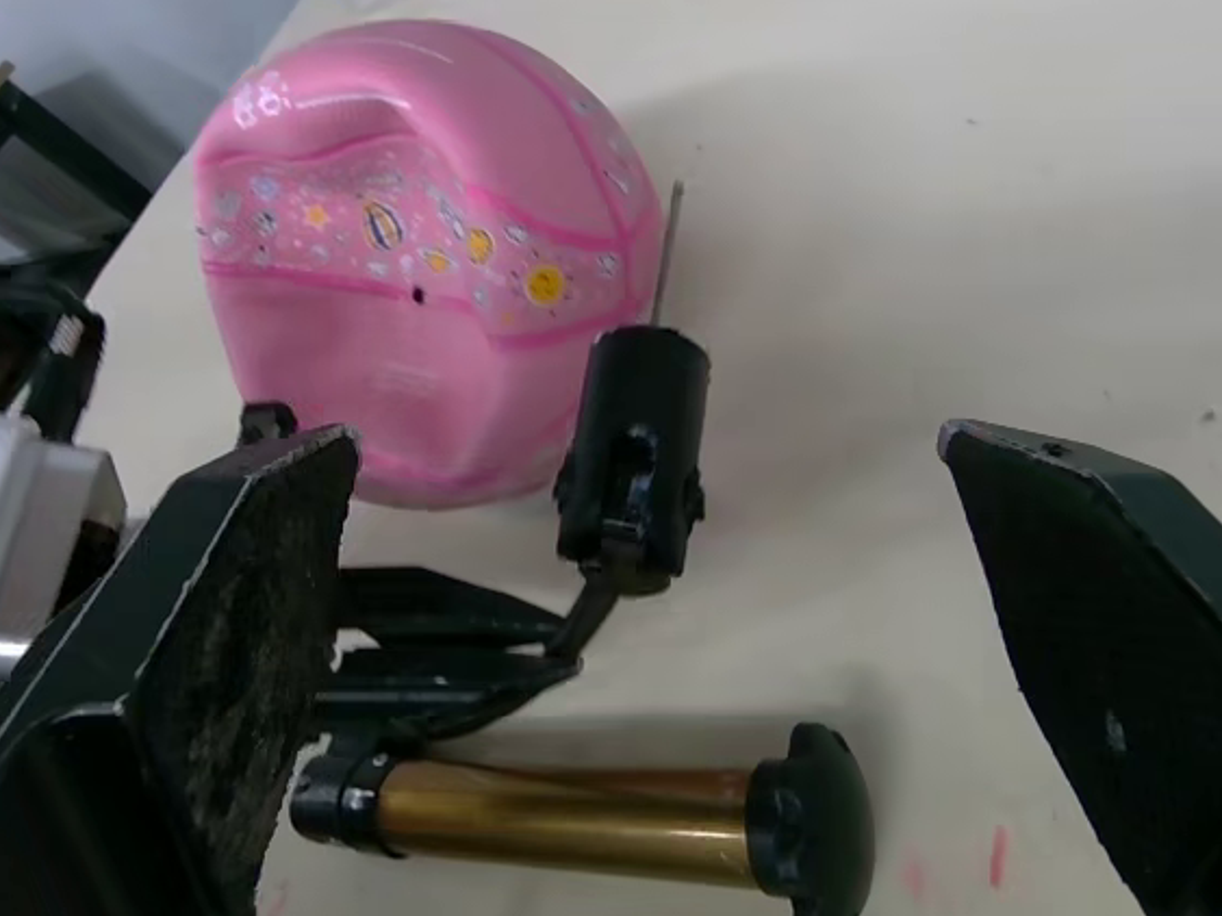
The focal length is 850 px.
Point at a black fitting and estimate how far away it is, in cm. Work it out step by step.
Position in the image: (810, 828)
Edges: (745, 823), (871, 823)
Apparent size = 871 - 745 = 126 px
Actual size ~ 2.8 cm
Depth = focal length * actual size / apparent size = 850 * 2.8 / 126 = 18.9 cm
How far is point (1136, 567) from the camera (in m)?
0.068
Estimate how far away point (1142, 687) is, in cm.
6.8
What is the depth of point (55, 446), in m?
0.149
